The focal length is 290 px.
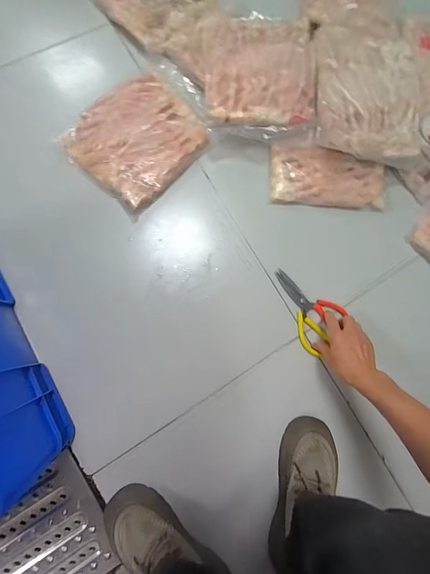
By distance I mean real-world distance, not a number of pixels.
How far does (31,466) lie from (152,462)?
0.231 metres

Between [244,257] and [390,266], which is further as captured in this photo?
[390,266]

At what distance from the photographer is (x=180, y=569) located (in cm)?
34.7

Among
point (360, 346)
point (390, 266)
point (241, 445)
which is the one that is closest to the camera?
point (360, 346)

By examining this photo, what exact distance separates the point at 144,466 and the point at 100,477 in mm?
79

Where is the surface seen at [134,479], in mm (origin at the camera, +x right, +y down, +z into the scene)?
(-150, 361, 546)

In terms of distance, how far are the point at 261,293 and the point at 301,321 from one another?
0.099m

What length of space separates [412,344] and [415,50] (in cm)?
67.9

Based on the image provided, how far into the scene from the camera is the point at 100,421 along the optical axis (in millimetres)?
554

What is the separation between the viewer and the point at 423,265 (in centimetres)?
66.9

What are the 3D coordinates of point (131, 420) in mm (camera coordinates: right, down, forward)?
(-163, 261, 572)

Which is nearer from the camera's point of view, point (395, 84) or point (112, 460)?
point (112, 460)

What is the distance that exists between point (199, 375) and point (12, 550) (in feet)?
1.413

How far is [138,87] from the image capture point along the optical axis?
621 mm

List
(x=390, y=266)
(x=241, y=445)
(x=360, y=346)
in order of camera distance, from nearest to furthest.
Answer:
(x=360, y=346), (x=241, y=445), (x=390, y=266)

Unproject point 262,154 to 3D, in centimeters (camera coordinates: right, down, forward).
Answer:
(10.6, -29.7, 65.3)

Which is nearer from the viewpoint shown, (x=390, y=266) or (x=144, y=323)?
(x=144, y=323)

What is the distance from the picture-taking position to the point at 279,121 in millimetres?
589

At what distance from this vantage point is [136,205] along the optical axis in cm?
59.1

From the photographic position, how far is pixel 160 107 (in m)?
0.619

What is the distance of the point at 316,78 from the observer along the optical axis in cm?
62.5

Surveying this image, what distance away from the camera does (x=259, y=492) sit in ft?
1.887

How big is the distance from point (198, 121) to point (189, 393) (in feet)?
1.883
